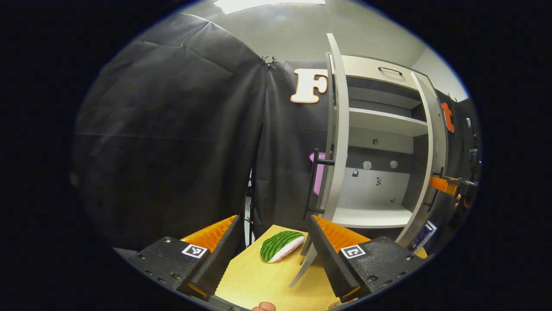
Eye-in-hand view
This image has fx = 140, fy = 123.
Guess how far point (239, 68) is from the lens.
Approximately 53.4 cm

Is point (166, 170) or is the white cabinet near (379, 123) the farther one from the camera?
The white cabinet near (379, 123)

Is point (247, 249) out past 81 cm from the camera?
No

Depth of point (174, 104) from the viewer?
Approximately 30.9 cm

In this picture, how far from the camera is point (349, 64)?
Approximately 34.1 cm

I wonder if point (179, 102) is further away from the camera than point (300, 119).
No

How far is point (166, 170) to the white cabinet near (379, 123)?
Approximately 79.7 cm

